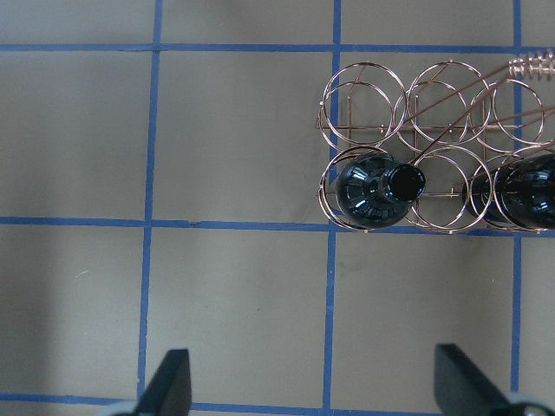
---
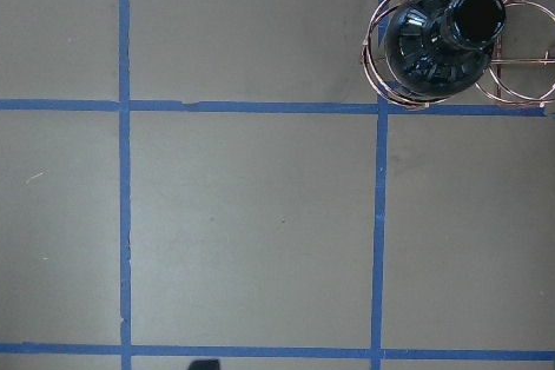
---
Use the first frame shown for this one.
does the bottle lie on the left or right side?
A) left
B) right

B)

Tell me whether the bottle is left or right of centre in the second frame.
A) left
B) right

B)

